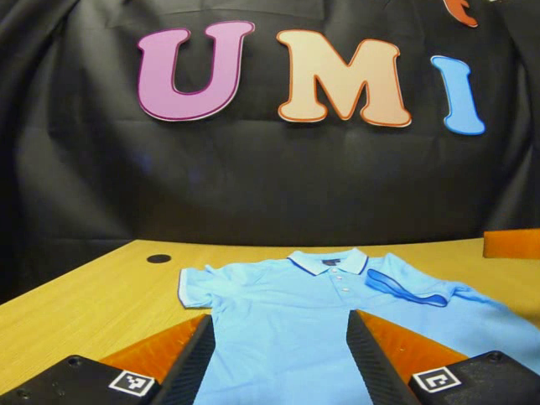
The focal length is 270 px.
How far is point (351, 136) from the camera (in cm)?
59.4
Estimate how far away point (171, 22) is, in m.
0.525
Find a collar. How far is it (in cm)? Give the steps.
Location: (352, 257)
Endpoints: (294, 263), (367, 260)
Size in the image = sqrt((367 - 294)**2 + (263 - 260)**2) = 73 px
Real size ~ 14.3 cm
Distance from the camera = focal length * real size / size in the image = 270 * 14.3 / 73 = 52.9 cm
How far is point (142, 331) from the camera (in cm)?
24.7
